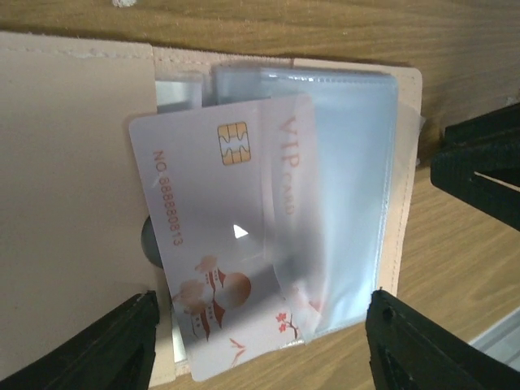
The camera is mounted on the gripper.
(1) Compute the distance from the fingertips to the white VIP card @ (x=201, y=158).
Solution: ~4.9 cm
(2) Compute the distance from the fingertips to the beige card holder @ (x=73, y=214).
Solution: ~6.1 cm
